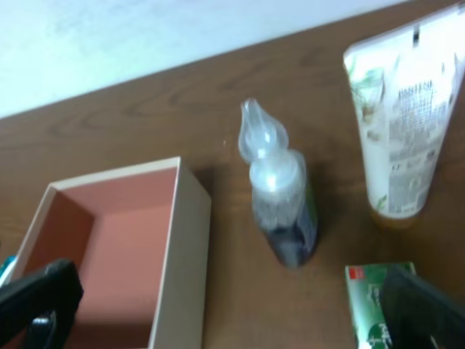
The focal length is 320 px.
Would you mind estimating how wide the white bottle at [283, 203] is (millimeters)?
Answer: ~45 mm.
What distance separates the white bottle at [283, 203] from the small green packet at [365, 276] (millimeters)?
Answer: ~105 mm.
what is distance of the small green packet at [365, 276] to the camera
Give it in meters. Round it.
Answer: ~0.27 m.
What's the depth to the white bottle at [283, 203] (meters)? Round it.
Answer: ~0.25 m.
